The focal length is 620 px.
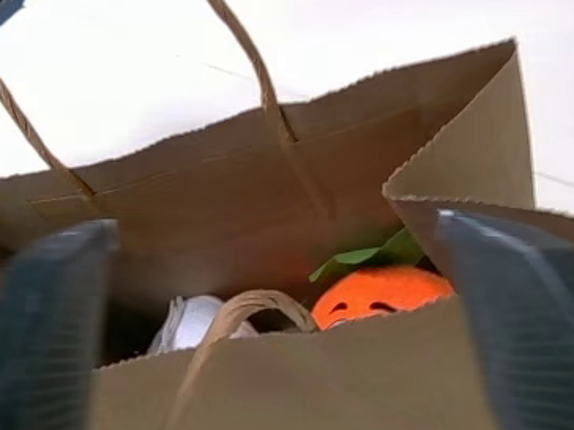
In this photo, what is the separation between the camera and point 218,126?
0.696 ft

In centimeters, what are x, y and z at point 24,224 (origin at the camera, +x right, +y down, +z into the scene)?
(-11.1, 0.4, 25.5)

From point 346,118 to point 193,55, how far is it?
1.076 ft

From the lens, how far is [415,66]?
0.184m

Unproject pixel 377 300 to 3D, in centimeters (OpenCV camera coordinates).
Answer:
(3.3, 3.1, 23.9)

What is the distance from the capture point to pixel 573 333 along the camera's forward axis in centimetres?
7.2

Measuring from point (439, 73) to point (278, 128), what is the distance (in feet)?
0.183

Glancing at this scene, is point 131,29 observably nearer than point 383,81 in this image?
No

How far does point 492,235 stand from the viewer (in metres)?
0.091

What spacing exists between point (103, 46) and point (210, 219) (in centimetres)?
38.7

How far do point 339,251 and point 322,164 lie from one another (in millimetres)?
49

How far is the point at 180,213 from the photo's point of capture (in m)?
0.246

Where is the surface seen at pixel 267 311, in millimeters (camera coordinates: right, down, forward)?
(-9, 41, 272)

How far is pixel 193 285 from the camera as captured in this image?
0.281m

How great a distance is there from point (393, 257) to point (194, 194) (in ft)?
0.265

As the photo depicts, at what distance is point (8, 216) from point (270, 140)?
0.120 m

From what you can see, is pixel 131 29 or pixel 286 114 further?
pixel 131 29

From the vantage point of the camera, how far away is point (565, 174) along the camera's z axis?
30.5 cm

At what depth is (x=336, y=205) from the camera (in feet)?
0.779

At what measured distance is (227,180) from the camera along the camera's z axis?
231 mm
